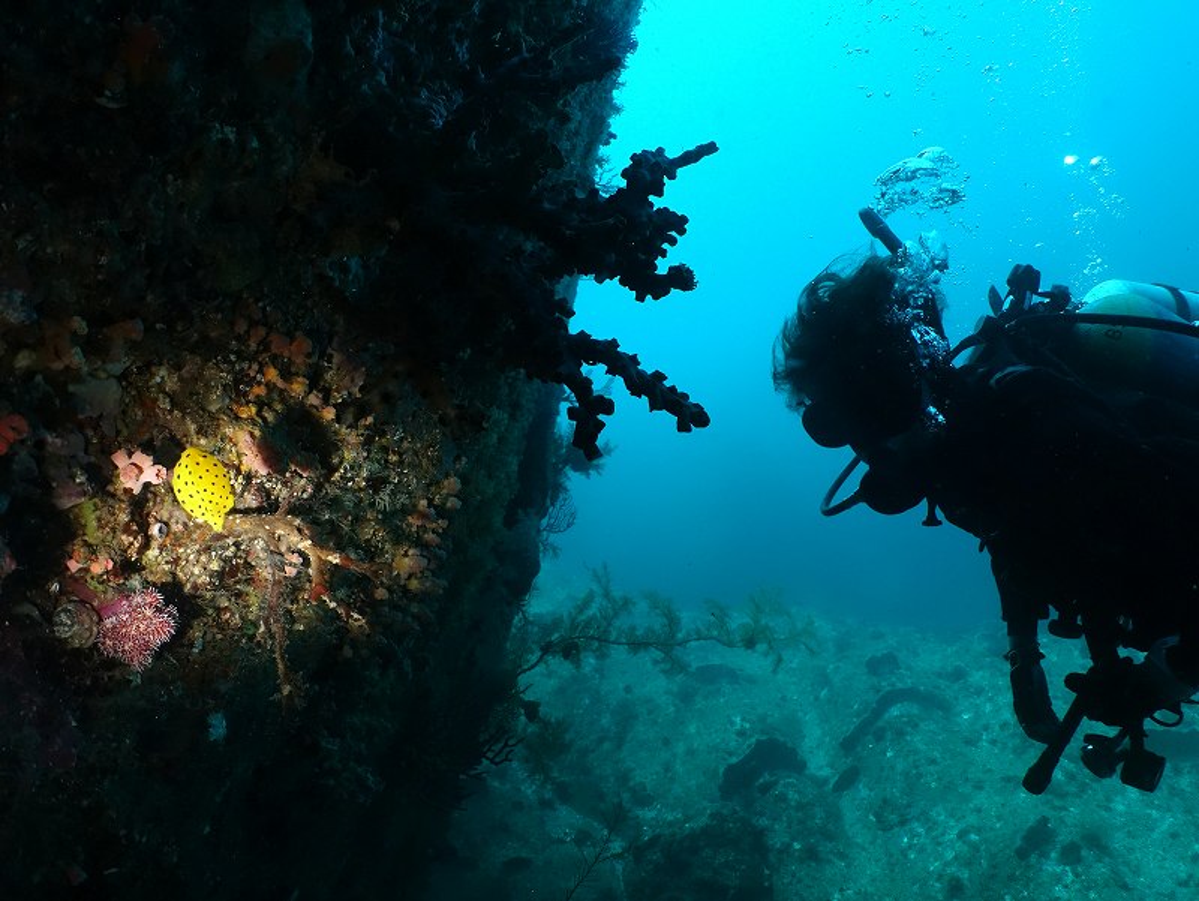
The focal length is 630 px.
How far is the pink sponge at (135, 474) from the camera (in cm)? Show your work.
Endpoints: (117, 471), (167, 471)
True span ≈ 15.8 cm
Span in the image = 167 - 117 = 50 px
Depth = focal length × true span / span in the image = 630 × 15.8 / 50 = 199.1 cm
